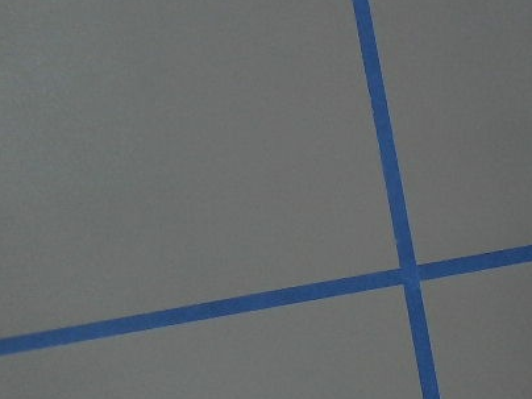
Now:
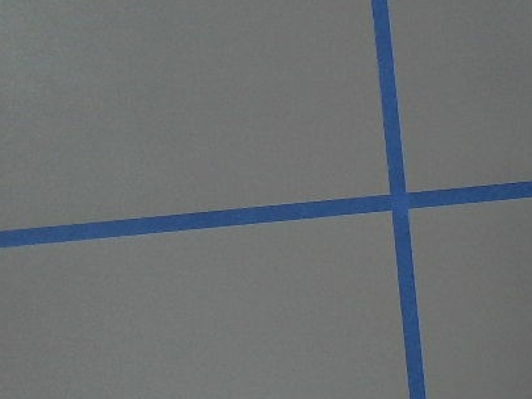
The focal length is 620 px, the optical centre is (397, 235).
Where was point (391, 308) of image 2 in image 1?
[411, 385]
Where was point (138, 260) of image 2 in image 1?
[151, 355]
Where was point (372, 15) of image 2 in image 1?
[367, 89]
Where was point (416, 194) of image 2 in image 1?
[426, 265]
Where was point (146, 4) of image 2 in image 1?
[143, 98]
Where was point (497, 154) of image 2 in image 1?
[505, 218]
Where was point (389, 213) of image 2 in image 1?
[400, 288]
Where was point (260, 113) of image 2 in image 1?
[262, 197]
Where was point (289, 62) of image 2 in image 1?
[288, 143]
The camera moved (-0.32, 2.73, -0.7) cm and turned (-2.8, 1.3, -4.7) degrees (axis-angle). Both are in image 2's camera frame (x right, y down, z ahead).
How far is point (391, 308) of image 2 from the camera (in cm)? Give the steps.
Match in image 1: (411, 385)
Lens distortion: small
Corrected for the turn = (411, 385) rotated by (2.8, -1.3, 4.7) degrees = (386, 353)
Parallax in y = 353 - 308 = 45 px
Pixels from centre = 353 - 235 = 118 px
Depth = (focal length * move down - pixels from centre * move ahead) / parallax = (620 * 2.73 - 118 * (-0.7)) / 45 = (1692.6 - (-82.6)) / 45 = 1775.2 / 45 = 39.4 cm
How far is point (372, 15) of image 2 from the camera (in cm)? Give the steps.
Match in image 1: (367, 89)
Lens distortion: small
Corrected for the turn = (367, 89) rotated by (2.8, -1.3, 4.7) degrees = (366, 54)
Parallax in y = 54 - 15 = 39 px
Pixels from centre = 54 - 235 = -181 px
Depth = (focal length * move down - pixels from centre * move ahead) / parallax = (620 * 2.73 - (-181) * (-0.7)) / 39 = (1692.6 - 126.7) / 39 = 1565.9 / 39 = 40.2 cm
